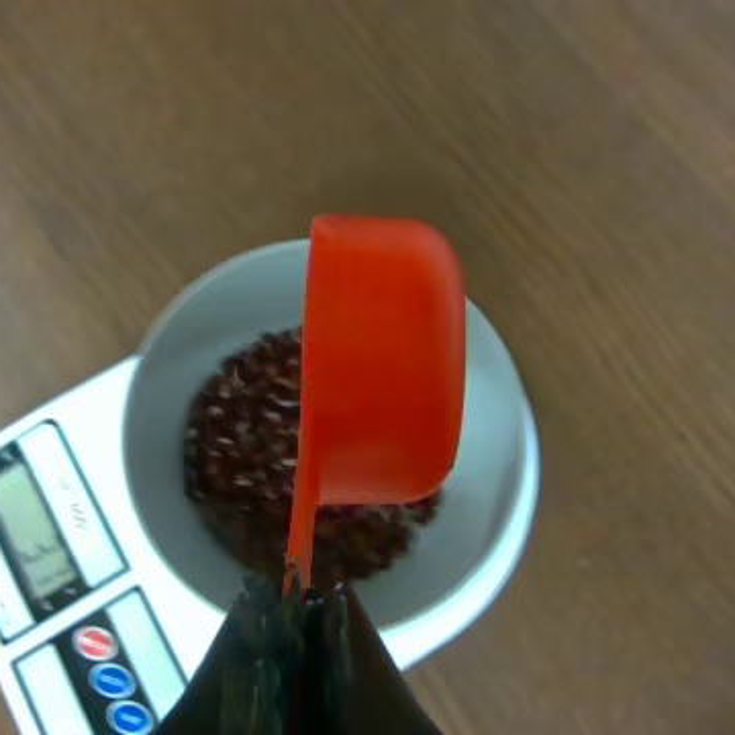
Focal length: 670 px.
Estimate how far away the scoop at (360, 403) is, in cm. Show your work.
Actual size: about 2.6 cm
Edge pixels: (300, 399), (461, 410)
Size in pixels = sqrt((461 - 300)^2 + (410 - 399)^2) = 161 px
Distance = focal length * actual size / size in pixels = 670 * 2.6 / 161 = 10.8 cm
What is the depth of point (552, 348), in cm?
29.4
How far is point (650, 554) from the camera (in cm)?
26.9
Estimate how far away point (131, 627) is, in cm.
24.0
